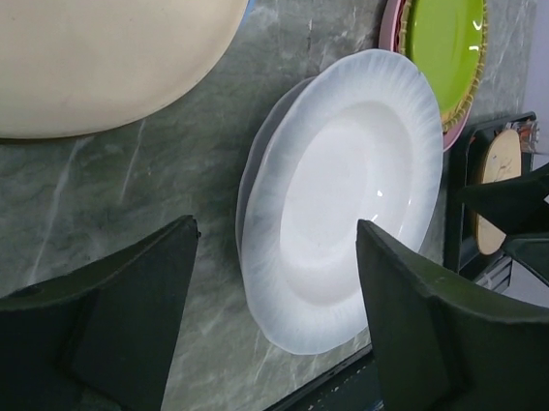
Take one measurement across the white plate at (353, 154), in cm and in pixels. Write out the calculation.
Actual size ≈ 19.7 cm
Edges: (291, 352), (391, 52)
Size in the image = √((391 − 291)² + (352 − 52)²) = 316 px
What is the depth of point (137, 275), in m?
0.093
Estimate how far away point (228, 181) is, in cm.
25.3
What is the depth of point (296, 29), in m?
0.276
